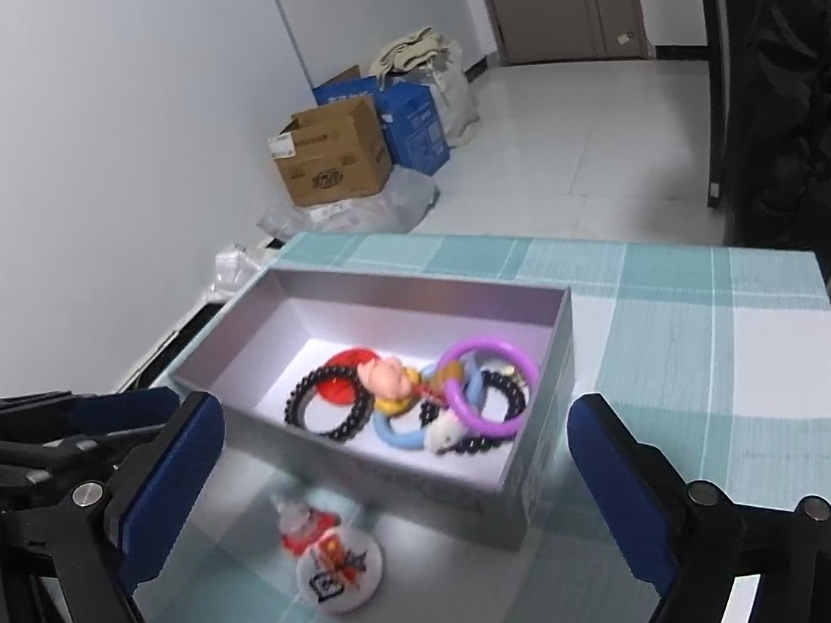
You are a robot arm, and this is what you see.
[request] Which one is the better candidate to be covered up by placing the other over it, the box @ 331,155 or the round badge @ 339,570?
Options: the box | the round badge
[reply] the round badge
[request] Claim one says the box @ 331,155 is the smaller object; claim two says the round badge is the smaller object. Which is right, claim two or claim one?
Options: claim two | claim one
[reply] claim two
